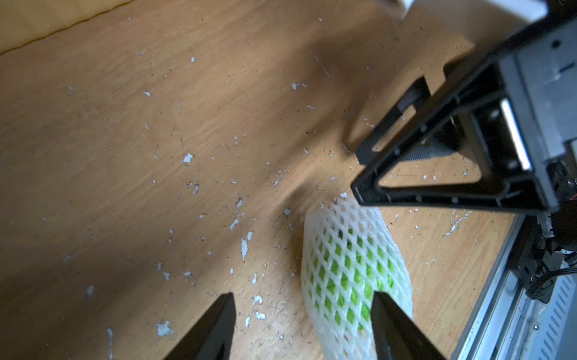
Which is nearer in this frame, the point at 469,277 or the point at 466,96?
the point at 466,96

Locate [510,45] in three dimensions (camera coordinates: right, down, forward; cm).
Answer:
(9.2, -5.2, 8.5)

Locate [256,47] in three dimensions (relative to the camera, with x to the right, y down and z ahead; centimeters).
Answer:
(-3.0, -12.0, 21.2)

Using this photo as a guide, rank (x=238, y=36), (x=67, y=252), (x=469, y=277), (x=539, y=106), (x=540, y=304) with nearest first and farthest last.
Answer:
(x=539, y=106), (x=67, y=252), (x=238, y=36), (x=469, y=277), (x=540, y=304)

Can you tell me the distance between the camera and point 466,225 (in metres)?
0.256

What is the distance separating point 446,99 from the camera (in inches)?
3.84

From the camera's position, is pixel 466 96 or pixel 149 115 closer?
pixel 466 96

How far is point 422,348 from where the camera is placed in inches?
2.43

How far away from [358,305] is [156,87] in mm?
212

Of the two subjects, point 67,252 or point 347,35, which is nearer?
point 67,252

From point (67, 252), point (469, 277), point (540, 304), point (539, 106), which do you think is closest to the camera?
point (539, 106)

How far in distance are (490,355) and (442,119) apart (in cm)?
29.6

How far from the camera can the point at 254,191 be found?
189 mm

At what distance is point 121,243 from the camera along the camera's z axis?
0.158 meters

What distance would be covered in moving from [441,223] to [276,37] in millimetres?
266

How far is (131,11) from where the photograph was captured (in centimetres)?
18.4

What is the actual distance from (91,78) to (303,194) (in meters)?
0.183

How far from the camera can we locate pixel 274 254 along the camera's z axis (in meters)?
0.186

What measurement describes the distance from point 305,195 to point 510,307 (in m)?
0.300

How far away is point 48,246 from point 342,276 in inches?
7.48

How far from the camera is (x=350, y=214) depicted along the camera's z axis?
150mm

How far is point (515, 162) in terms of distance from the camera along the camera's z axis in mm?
84

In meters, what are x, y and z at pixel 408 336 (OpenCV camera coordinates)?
(0.038, 0.047, 0.066)
